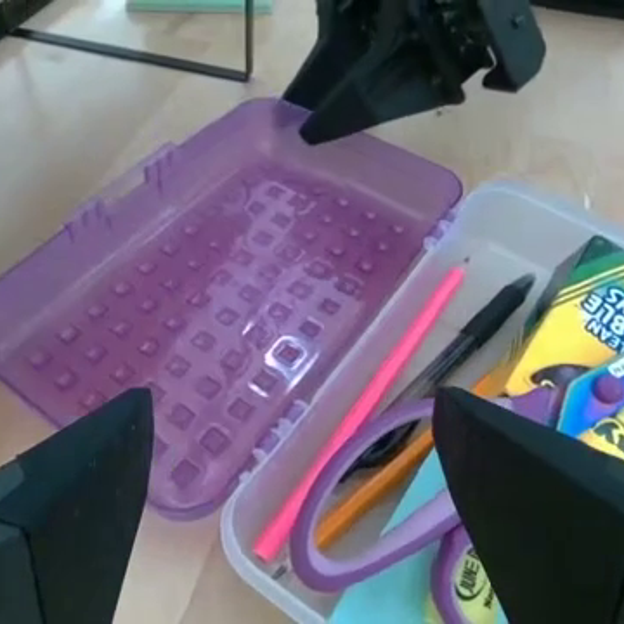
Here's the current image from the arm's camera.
end-effector offset to the purple scissors handles:
Right: 4 cm / down: 8 cm / forward: 7 cm
the thin pink stick fingertip range:
12 cm
the crayon box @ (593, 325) offset from gripper (L/R):
Right: 12 cm
remaining fingertip advance to the crayon box:
10 cm
the black pen left/right of gripper:
Right
forward gripper travel left to the black pen:
13 cm
